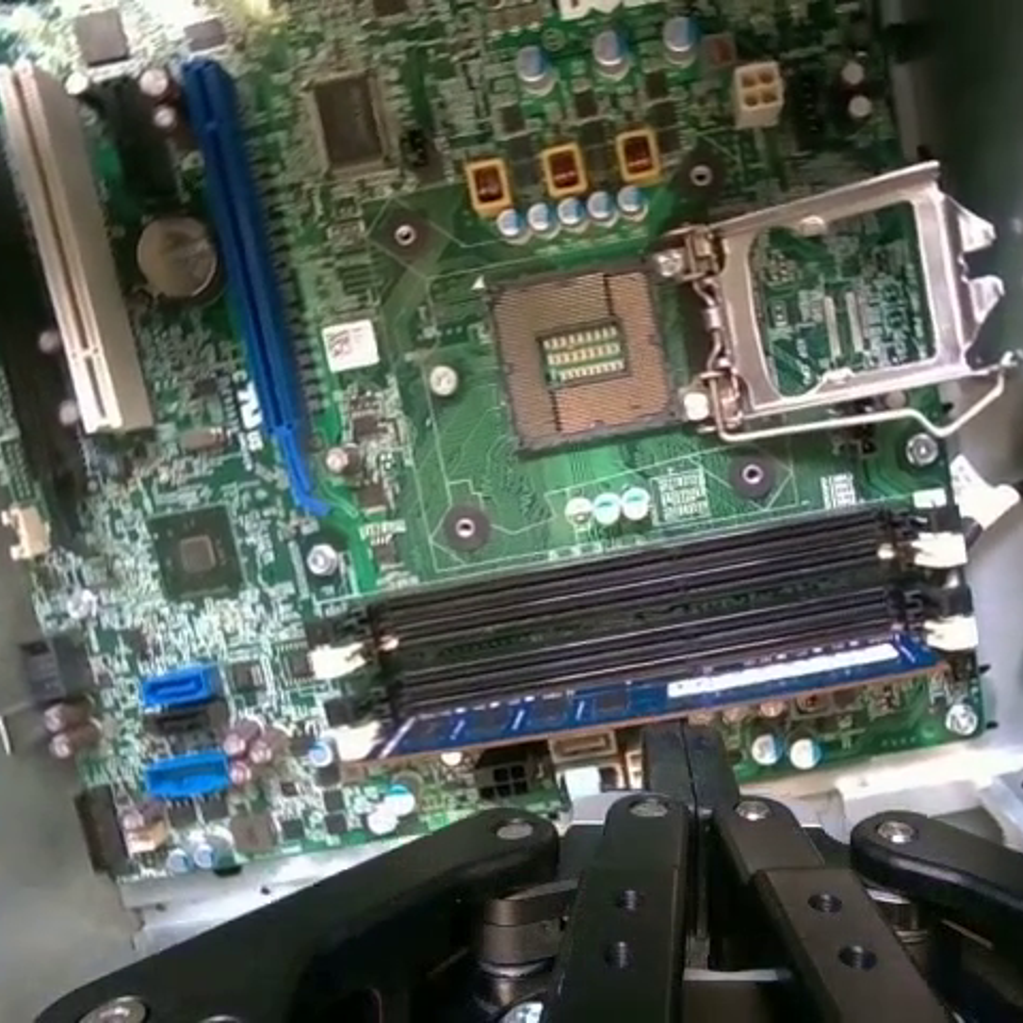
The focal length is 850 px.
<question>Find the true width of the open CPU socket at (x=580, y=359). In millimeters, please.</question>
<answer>39</answer>
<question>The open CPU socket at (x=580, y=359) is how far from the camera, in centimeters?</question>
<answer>21.2</answer>
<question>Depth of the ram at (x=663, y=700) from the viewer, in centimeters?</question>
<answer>19.6</answer>
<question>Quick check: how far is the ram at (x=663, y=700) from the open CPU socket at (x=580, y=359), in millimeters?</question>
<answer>86</answer>
